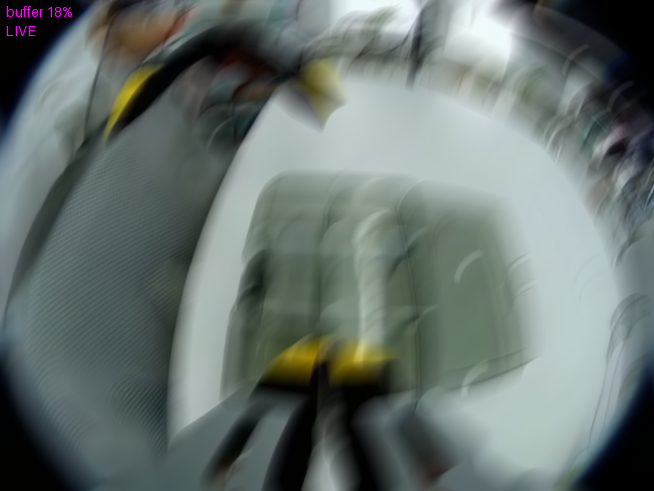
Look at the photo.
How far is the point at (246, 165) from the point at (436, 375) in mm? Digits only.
297
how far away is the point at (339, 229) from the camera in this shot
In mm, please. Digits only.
200
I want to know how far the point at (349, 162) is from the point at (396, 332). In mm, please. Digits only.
199
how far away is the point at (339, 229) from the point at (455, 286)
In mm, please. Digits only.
114
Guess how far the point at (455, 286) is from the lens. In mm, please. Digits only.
147
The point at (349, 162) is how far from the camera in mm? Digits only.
249
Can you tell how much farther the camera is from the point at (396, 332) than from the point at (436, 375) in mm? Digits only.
41
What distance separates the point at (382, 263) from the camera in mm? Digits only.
172
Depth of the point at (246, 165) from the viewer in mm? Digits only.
252
